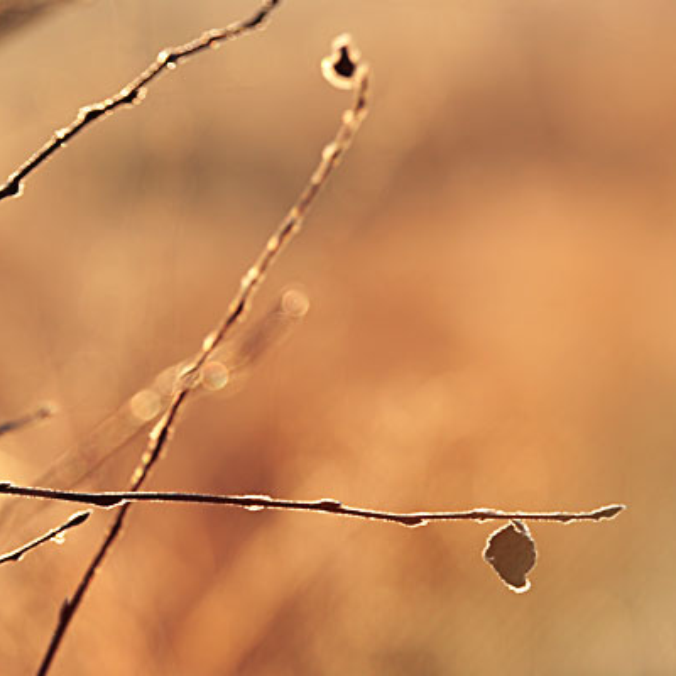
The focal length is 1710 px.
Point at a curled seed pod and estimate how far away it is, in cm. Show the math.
Pixel: (511, 555)
Opposite edges: (507, 524), (517, 592)
Size in pixels = sqrt((517 - 507)^2 + (592 - 524)^2) = 69 px
Real size ≈ 1.5 cm
Distance = focal length * real size / size in pixels = 1710 * 1.5 / 69 = 37.2 cm
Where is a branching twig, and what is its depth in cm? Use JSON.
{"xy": [193, 501], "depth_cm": 32.7}
